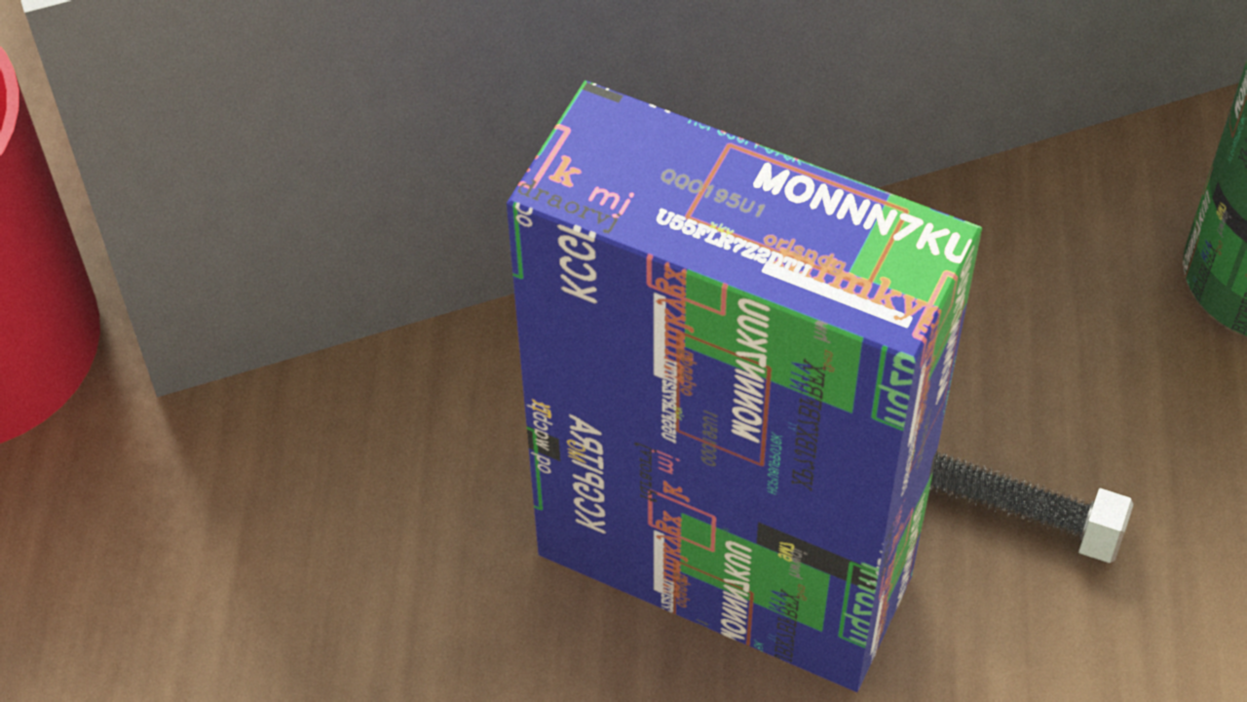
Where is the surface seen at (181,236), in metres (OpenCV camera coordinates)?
(-0.120, -0.031, 0.622)

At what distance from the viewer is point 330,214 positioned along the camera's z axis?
0.64 m

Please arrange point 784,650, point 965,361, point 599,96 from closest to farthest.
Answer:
1. point 599,96
2. point 784,650
3. point 965,361

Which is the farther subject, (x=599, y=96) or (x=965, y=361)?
(x=965, y=361)

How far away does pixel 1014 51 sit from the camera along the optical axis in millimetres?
683

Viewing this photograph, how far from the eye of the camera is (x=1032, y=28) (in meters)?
0.68

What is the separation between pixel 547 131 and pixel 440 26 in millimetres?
60

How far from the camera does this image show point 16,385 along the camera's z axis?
654 millimetres

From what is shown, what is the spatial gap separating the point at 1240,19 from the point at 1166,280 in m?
0.09

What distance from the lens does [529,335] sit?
21.68 inches

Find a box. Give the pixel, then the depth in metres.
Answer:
(732, 376), 0.523 metres

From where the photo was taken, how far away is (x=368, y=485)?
66.1 cm

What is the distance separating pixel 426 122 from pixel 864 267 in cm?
16.6

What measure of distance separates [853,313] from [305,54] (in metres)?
0.17

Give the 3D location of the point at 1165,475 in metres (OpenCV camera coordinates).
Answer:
(0.156, 0.036, 0.660)

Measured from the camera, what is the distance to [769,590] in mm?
599

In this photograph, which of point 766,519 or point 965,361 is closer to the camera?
point 766,519

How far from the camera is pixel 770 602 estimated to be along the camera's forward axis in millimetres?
604
